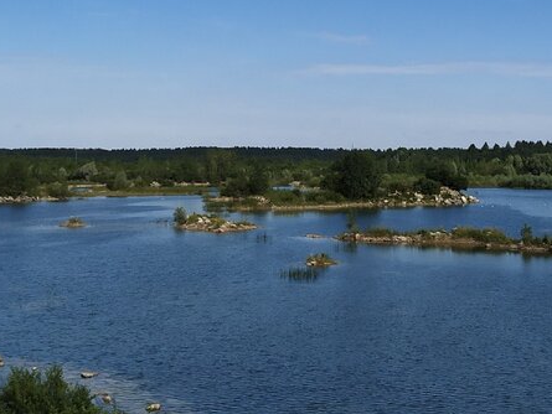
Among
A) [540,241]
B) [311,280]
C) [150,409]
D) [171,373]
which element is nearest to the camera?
[150,409]

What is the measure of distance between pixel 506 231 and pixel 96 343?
5306 centimetres

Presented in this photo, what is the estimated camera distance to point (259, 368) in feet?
101

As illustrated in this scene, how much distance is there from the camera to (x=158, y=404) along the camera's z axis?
85.5ft

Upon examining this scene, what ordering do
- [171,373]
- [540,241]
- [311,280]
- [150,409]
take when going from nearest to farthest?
[150,409], [171,373], [311,280], [540,241]

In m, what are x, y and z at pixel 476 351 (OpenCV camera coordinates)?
(7.64, 5.44, 33.63)

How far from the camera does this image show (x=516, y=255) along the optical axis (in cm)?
6519

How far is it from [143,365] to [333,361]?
6.72 meters

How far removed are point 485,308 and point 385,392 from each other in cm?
1685

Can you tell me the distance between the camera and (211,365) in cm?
3135

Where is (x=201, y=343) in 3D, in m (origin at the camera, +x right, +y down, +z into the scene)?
(-2.88, 5.30, 34.84)

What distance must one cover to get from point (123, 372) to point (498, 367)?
1292 centimetres

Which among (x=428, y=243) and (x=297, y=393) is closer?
(x=297, y=393)

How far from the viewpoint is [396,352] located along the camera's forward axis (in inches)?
1322

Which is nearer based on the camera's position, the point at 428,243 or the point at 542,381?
the point at 542,381

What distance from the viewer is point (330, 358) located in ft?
106

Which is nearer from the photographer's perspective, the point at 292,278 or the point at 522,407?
the point at 522,407

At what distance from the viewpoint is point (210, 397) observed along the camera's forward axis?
27.2 meters

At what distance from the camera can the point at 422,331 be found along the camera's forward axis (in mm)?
37663

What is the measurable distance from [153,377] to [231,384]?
2.76 m

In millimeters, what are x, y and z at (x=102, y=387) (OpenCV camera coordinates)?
(-5372, 5566, 27932)

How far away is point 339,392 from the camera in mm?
27832

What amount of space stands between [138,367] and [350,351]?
319 inches
